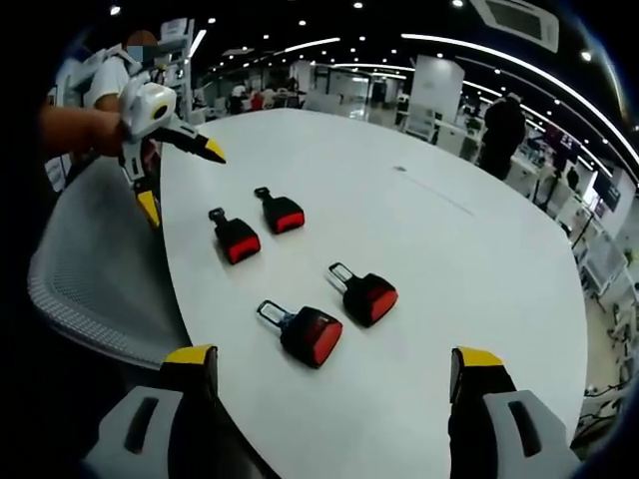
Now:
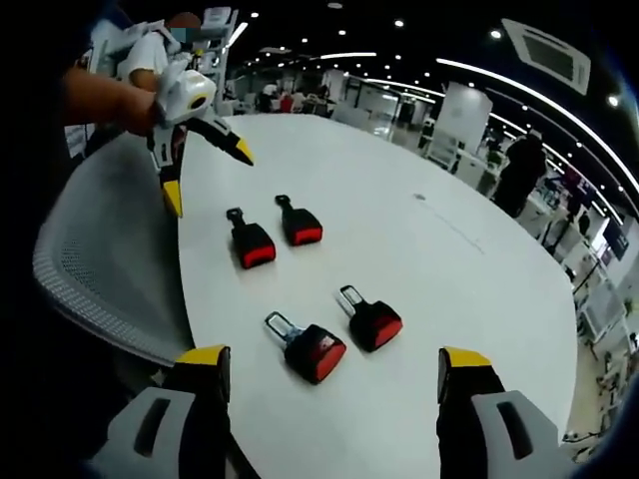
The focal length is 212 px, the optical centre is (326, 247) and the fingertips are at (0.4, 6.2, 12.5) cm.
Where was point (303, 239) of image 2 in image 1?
[285, 225]
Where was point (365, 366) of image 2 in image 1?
[365, 342]
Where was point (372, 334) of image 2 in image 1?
[367, 308]
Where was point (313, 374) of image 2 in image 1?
[310, 357]
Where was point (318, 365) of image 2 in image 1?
[315, 347]
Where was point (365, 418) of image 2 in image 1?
[372, 396]
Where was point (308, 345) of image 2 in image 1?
[302, 328]
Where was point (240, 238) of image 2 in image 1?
[223, 235]
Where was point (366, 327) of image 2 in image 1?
[361, 302]
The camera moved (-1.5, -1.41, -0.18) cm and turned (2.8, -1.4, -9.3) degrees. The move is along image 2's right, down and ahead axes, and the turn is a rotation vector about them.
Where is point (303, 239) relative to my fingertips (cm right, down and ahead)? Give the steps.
In image 1: (285, 225)
Lens distortion: small
Without the rotation = (285, 225) rotated by (-2.8, 1.4, 9.3) degrees = (294, 230)
Parallax in x = 294 − 303 = -9 px, too small to triangulate
Estimated depth ≈ 33.2 cm
Right of the camera = (x − centre x) × depth / focal length = (303 − 326) × 33.2 / 212 = -3.6 cm
Down from the camera = (y − centre y) × depth / focal length = (239 − 247) × 33.2 / 212 = -1.3 cm
From the fingertips = (right, down, depth) − fingertips = (-3.6, -1.3, 33.2) − (0.4, 6.2, 12.5) = (-4.0, -7.5, 20.7) cm
Would closing now pinch that exact spot? no
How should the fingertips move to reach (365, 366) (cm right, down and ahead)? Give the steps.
In image 1: (365, 342)
Lens distortion: too large to triangulate
Estimated depth ≈ 20.8 cm
Right of the camera ≈ 4.5 cm
Down from the camera ≈ 13.5 cm
From the fingertips = (right, down, depth) − fingertips = (4.5, 13.5, 20.8) − (0.4, 6.2, 12.5) = (4.1, 7.3, 8.3) cm
Would closing now pinch that exact spot? no
